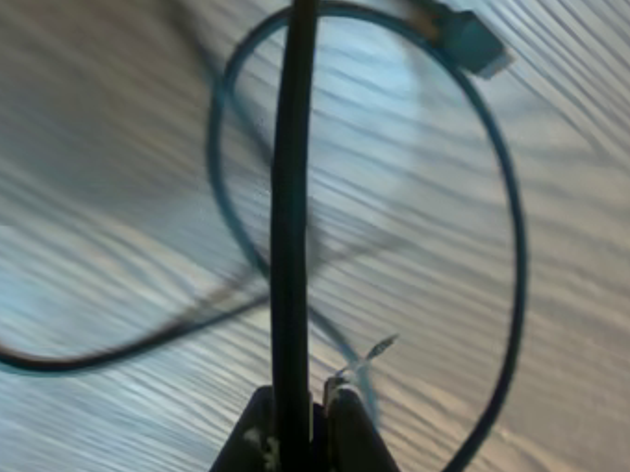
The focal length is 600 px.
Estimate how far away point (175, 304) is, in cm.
22.7
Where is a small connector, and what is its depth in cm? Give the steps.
Location: (467, 39)
Edges: (454, 61), (488, 27)
Apparent size = √((488 - 454)² + (61 - 27)²) = 48 px
Physical size ≈ 1.6 cm
Distance = focal length × physical size / apparent size = 600 × 1.6 / 48 = 20.0 cm
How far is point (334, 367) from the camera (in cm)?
25.0
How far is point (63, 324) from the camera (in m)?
0.22
